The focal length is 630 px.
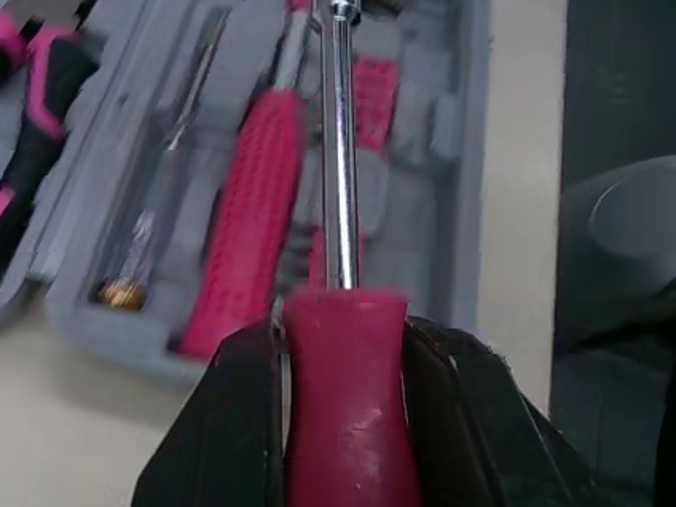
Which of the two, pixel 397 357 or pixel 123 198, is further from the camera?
pixel 123 198

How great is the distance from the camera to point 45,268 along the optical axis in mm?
163

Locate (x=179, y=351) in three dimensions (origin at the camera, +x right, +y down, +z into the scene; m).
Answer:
(-0.043, 0.027, 0.166)

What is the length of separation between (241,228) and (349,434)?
114 millimetres

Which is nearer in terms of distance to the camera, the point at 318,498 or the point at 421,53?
the point at 318,498

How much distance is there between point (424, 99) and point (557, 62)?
8.2 centimetres

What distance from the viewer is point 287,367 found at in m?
0.09

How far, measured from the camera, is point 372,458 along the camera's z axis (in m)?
0.08

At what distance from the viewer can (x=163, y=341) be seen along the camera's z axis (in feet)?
0.53

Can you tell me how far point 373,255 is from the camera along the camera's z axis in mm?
212

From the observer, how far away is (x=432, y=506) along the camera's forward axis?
7.5cm

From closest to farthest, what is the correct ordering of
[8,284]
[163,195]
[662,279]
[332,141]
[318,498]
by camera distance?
1. [318,498]
2. [332,141]
3. [8,284]
4. [163,195]
5. [662,279]

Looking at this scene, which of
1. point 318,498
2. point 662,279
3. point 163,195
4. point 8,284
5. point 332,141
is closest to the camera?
point 318,498

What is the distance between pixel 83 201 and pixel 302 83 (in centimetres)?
9.3

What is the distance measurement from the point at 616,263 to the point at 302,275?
0.20m

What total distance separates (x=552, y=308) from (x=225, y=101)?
132 millimetres

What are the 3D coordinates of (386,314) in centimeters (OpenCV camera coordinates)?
(0.7, 0.9, 8.9)

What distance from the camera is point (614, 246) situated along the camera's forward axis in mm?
329

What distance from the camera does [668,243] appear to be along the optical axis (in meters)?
0.31

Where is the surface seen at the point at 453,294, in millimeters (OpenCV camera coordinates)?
(34, 12, 191)

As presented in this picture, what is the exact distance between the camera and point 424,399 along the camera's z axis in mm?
81

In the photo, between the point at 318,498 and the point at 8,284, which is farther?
the point at 8,284
